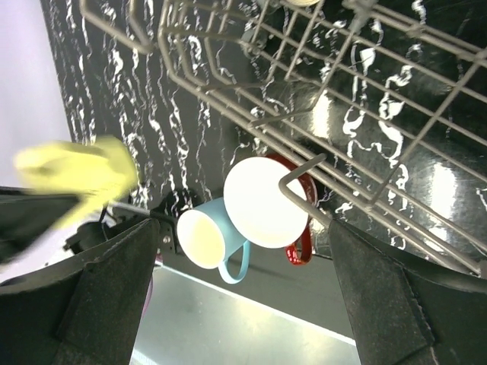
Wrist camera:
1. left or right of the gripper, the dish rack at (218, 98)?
Left
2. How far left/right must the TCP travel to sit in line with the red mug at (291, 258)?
5.7 centimeters right
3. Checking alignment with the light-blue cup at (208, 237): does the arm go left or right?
Left
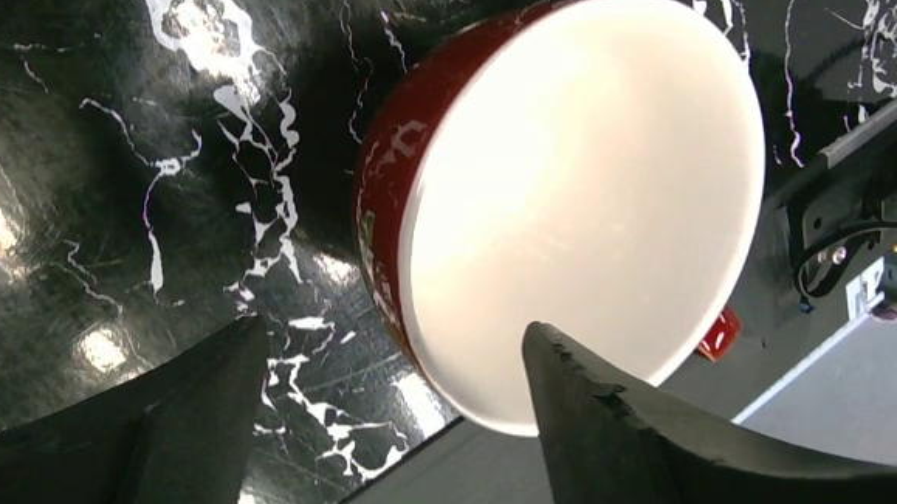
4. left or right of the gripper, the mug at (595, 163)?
Right
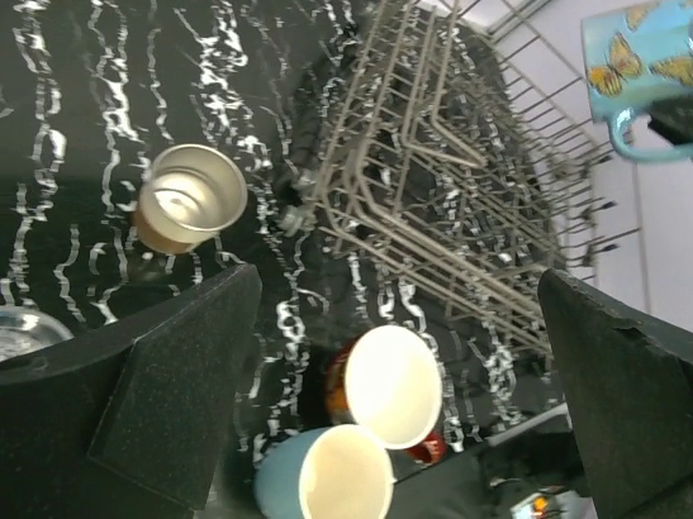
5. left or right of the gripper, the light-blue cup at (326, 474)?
Left
